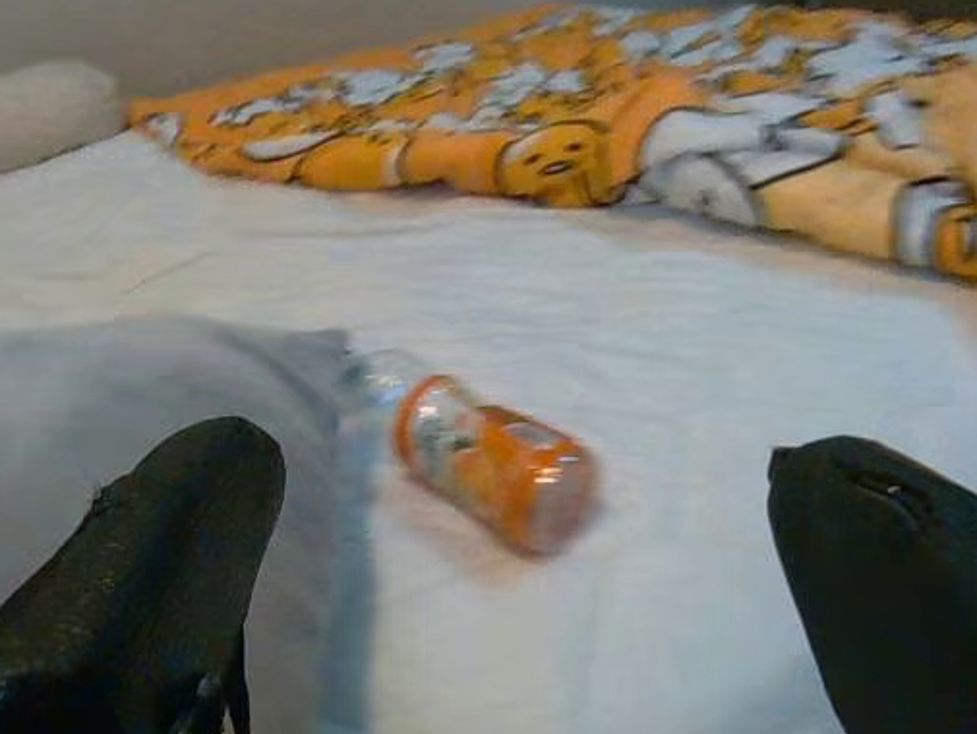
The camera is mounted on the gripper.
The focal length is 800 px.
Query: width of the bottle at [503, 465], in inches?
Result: I'd estimate 2 inches.
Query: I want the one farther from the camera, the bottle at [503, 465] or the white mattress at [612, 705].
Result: The bottle, it's more distant.
